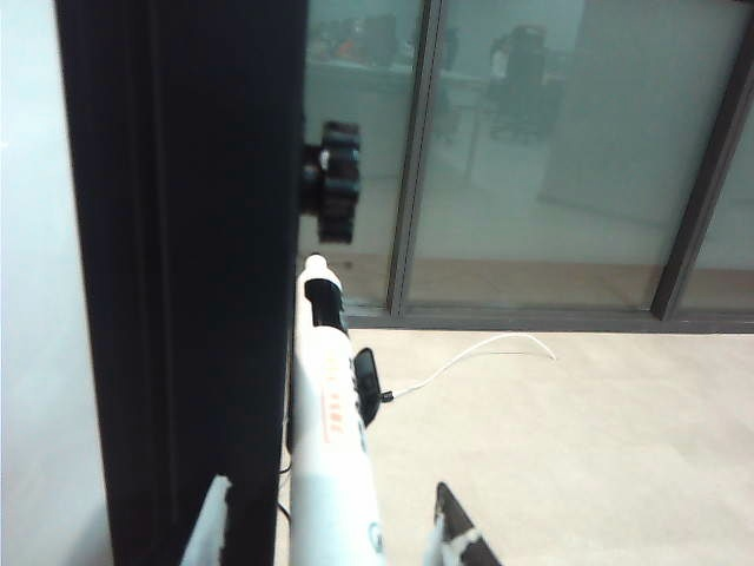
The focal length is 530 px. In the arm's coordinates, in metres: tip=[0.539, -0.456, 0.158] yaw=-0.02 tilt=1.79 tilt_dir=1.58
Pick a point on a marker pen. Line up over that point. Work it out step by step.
Marker pen: at (333, 436)
Going straight down, the gripper lands at: (333, 490)
Offset right in the image ≈ -0.002 m
Offset up in the image ≈ 0.006 m
Image right, in the arm's axes = (cos(yaw), sin(yaw)) = (cos(-0.02), sin(-0.02)) = (1.000, -0.020)
Image up, in the arm's axes = (-sin(yaw), cos(yaw)) = (0.020, 1.000)
Move = offset right × image right + offset up × image up = -0.002 × (1.000, -0.020) + 0.006 × (0.020, 1.000) = (-0.002, 0.006) m
New position = tip + move = (0.539, -0.456) + (-0.002, 0.006) = (0.537, -0.450) m
Length of the move = √((-0.002)² + 0.006²) = 0.006 m
Lined up before moving (within 0.02 m)? 0.006 < 0.02, so yes
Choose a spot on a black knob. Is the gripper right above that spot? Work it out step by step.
Black knob: at (329, 182)
Going straight down, the gripper lands at: (333, 490)
Offset right in the image ≈ -0.007 m
Offset up in the image ≈ 0.014 m
Image right, in the arm's axes = (cos(yaw), sin(yaw)) = (cos(-0.02), sin(-0.02)) = (1.000, -0.020)
Image up, in the arm's axes = (-sin(yaw), cos(yaw)) = (0.020, 1.000)
Move = offset right × image right + offset up × image up = -0.007 × (1.000, -0.020) + 0.014 × (0.020, 1.000) = (-0.007, 0.014) m
New position = tip + move = (0.539, -0.456) + (-0.007, 0.014) = (0.532, -0.442) m
Length of the move = √((-0.007)² + 0.014²) = 0.016 m
Lined up (within 0.02 m)? 0.016 < 0.02, so yes
